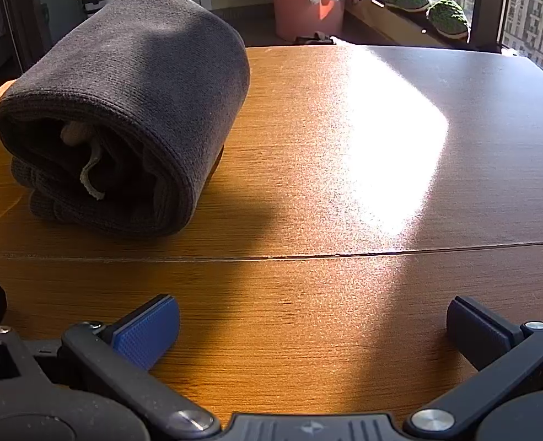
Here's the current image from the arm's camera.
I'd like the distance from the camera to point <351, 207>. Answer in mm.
Approximately 203 mm
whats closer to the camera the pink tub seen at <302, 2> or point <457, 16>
Point <457, 16>
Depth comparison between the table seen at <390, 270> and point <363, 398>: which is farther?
The table seen at <390, 270>
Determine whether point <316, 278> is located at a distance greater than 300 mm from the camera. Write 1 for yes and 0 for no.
0
